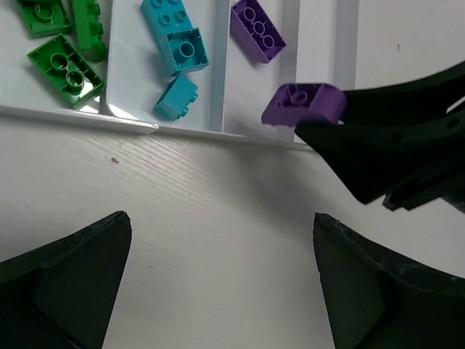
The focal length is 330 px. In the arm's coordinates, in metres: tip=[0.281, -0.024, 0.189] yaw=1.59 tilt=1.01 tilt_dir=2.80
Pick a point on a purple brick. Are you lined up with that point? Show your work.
Purple brick: pixel (252, 27)
Spot straight below the gripper: (135, 206)
Offset right in the image ≈ 0.105 m
Offset up in the image ≈ 0.176 m
Image right, in the arm's axes = (cos(yaw), sin(yaw)) = (cos(1.59), sin(1.59)) = (-0.019, 1.000)
Image up, in the arm's axes = (-sin(yaw), cos(yaw)) = (-1.000, -0.019)
Move = offset right · image right + offset up · image up = 0.105 · (-0.019, 1.000) + 0.176 · (-1.000, -0.019) = (-0.178, 0.102) m
Target = tip + move = (0.281, -0.024) + (-0.178, 0.102) = (0.103, 0.078) m
Length of the move = √((-0.178)² + 0.102²) = 0.205 m
Lined up (within 0.02 m)? 0.205 ≥ 0.02, so no
